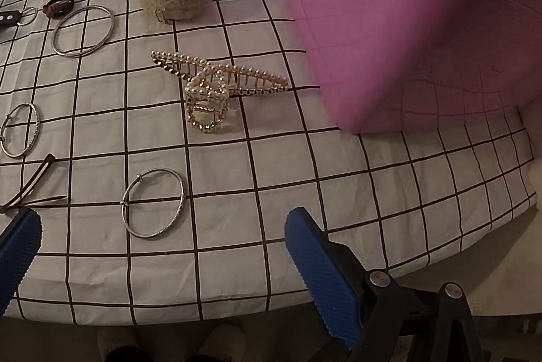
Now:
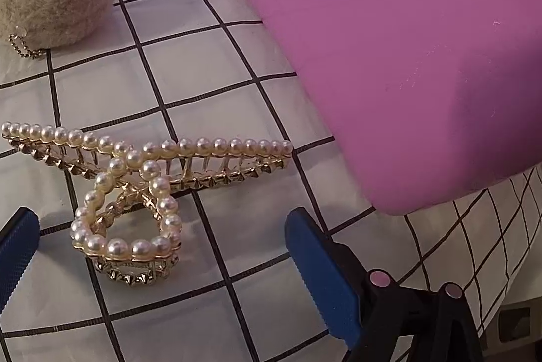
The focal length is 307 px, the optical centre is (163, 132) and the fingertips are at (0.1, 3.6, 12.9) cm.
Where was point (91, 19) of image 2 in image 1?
[199, 7]
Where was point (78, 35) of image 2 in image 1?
[192, 15]
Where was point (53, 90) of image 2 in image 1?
[175, 41]
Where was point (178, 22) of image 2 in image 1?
[247, 15]
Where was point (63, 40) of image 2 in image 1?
[184, 16]
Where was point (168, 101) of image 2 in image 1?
[234, 54]
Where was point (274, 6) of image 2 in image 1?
[299, 12]
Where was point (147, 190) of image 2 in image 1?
[217, 88]
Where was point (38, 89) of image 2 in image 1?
[167, 40]
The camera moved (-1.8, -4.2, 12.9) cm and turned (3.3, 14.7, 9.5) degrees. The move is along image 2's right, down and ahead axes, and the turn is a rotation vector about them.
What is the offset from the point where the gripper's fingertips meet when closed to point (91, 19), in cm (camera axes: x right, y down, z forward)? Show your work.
Same point in image 1: (199, 7)
Lens distortion: too large to triangulate
Depth ≈ 13.9 cm
Right of the camera ≈ -3.5 cm
Down from the camera ≈ -5.5 cm
From the fingertips = (right, down, depth) − fingertips = (-3.5, -5.5, 13.9) − (0.1, 3.6, 12.9) = (-3.6, -9.1, 1.0) cm
Between the fingers? no
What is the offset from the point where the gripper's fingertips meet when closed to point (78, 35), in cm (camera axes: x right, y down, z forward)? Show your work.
Same point in image 1: (192, 15)
Lens distortion: too large to triangulate
Depth ≈ 14.1 cm
Right of the camera ≈ -4.2 cm
Down from the camera ≈ -4.8 cm
From the fingertips = (right, down, depth) − fingertips = (-4.2, -4.8, 14.1) − (0.1, 3.6, 12.9) = (-4.3, -8.4, 1.2) cm
Between the fingers? no
